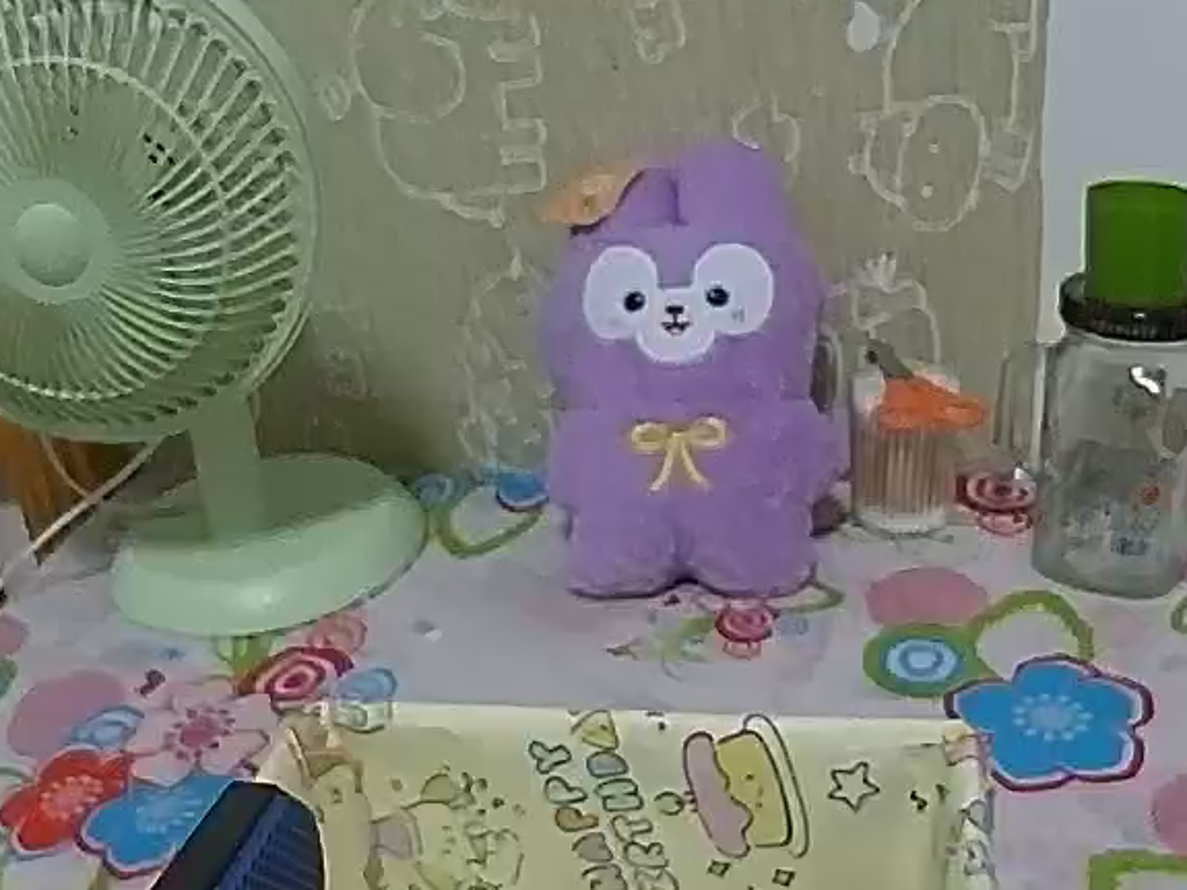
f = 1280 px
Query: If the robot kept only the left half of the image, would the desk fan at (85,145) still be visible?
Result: Yes.
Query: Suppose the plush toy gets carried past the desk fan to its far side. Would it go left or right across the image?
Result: Left.
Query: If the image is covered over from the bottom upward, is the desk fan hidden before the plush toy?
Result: No.
